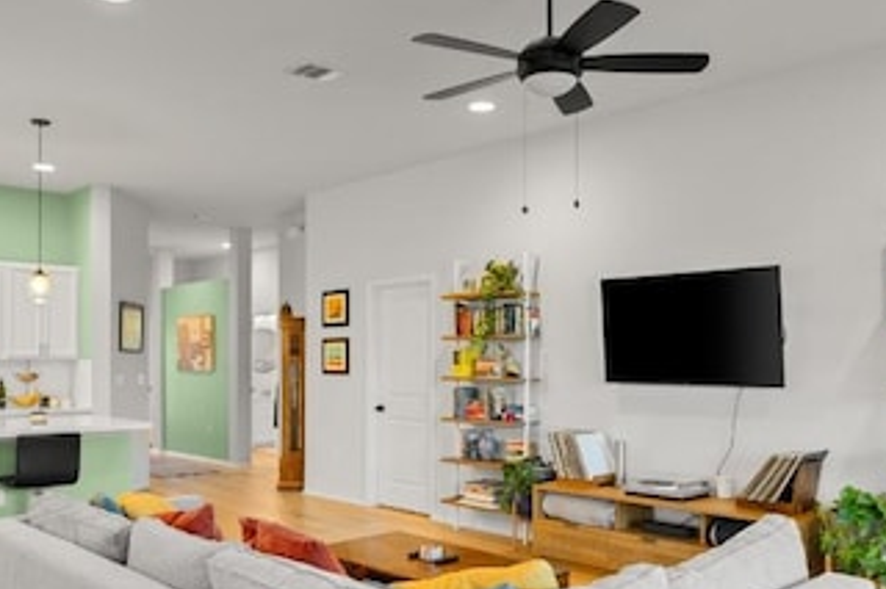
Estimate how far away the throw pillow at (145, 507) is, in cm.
358.4
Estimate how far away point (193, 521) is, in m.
3.225
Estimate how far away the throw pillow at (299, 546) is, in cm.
279.5
